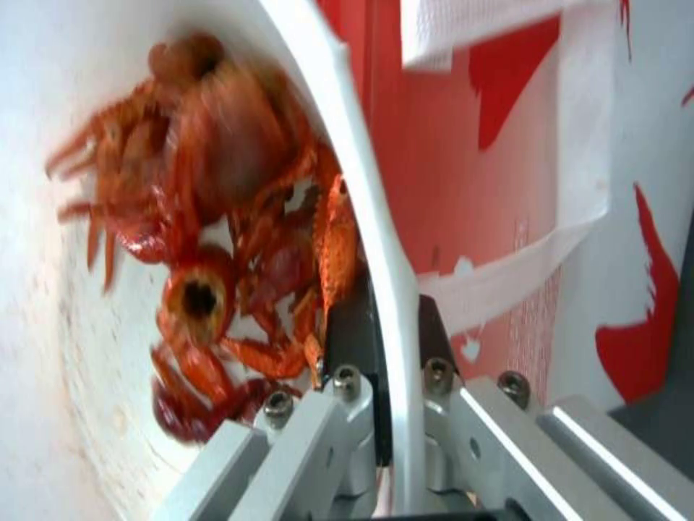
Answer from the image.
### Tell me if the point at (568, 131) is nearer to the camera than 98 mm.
no

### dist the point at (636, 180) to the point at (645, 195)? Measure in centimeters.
1.5 cm

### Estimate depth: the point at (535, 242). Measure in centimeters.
22.7 cm

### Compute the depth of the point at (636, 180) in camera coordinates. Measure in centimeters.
24.1 cm

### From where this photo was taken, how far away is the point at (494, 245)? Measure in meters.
0.217 m

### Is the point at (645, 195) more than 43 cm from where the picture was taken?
no

